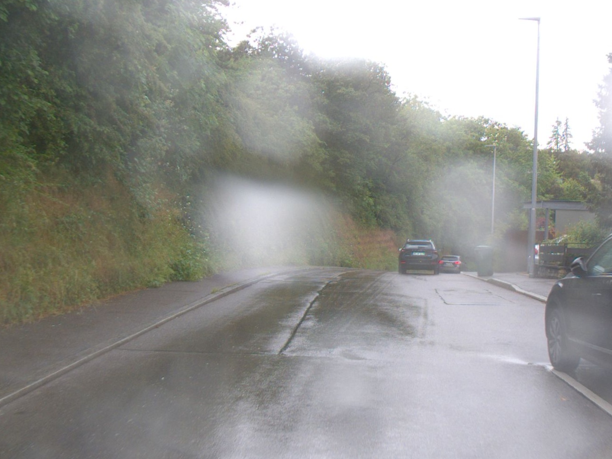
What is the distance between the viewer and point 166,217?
18.7 m

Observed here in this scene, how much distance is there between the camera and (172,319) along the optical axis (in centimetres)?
1172

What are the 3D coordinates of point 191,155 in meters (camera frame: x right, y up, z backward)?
(-3.19, 1.97, -21.41)

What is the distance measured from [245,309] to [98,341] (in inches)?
189

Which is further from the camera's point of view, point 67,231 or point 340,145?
point 340,145

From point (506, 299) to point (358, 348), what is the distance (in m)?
8.29

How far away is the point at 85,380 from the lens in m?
7.42

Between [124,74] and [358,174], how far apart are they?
48.3 metres

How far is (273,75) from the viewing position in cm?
4973

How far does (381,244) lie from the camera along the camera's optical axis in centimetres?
6708

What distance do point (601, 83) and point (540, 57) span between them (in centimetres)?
300

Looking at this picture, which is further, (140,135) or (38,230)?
(140,135)

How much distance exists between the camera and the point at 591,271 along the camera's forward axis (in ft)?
25.0

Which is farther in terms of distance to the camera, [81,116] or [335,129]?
[335,129]

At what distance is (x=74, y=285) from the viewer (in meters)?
12.0

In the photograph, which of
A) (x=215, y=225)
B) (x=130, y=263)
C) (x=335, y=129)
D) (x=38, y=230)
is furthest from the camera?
(x=335, y=129)

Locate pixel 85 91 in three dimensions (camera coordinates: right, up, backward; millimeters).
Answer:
(-3851, 2305, -13504)

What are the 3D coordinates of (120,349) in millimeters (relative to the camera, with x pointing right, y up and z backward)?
(-2157, -1331, -8998)

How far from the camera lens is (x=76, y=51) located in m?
13.4

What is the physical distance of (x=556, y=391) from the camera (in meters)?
7.12

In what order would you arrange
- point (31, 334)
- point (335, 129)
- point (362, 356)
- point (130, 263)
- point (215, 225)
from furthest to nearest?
point (335, 129) → point (215, 225) → point (130, 263) → point (31, 334) → point (362, 356)

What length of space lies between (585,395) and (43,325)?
23.0ft

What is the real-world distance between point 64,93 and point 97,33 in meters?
1.12
